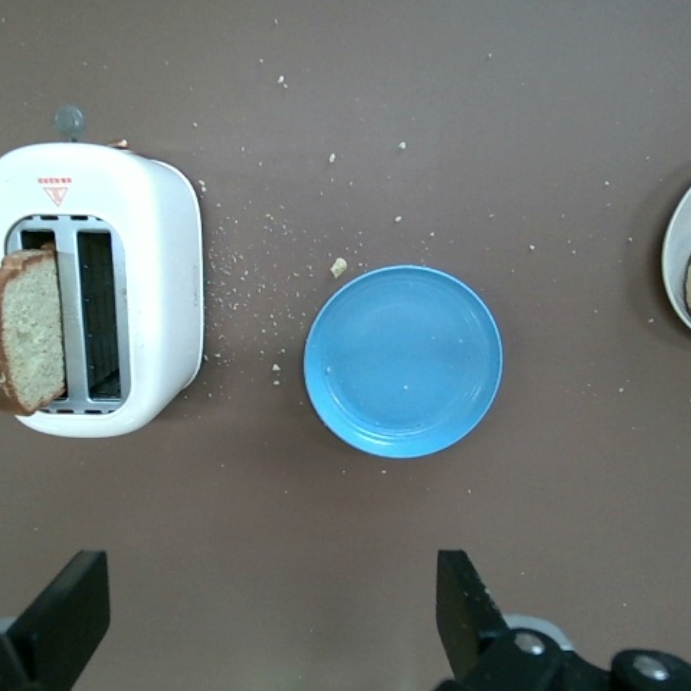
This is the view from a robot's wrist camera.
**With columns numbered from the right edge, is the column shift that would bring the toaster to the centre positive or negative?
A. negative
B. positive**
A

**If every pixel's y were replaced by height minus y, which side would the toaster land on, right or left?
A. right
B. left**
B

